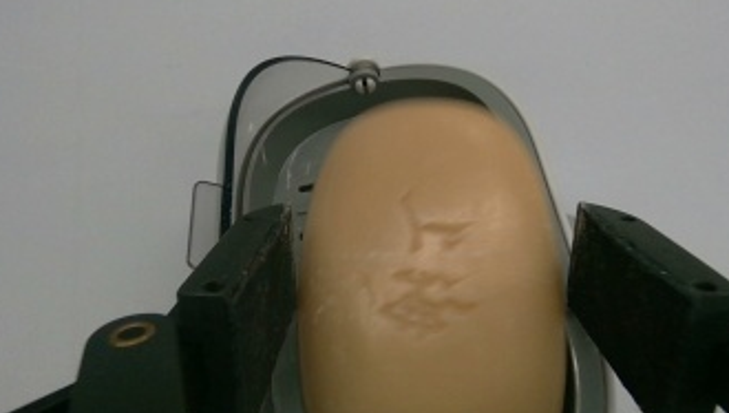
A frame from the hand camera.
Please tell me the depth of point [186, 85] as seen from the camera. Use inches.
Close to 8.2 inches.
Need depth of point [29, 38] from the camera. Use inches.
Somewhere near 8.8 inches.
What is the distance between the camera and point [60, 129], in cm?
19.7 centimetres from the camera.
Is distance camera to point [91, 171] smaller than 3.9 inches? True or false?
false
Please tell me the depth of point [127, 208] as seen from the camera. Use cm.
Estimated at 17.8 centimetres.
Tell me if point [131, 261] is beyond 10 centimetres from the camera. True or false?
true
